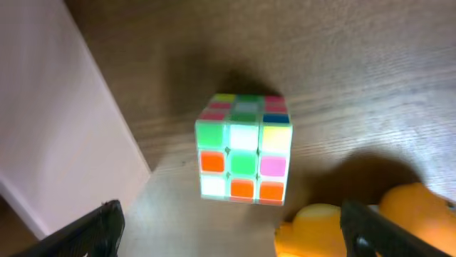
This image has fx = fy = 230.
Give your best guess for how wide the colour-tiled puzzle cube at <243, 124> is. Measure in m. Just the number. 0.056
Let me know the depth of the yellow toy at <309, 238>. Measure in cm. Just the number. 17.7
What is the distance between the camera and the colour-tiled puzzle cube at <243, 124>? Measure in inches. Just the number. 5.3
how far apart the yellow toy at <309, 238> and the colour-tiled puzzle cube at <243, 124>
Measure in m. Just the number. 0.111
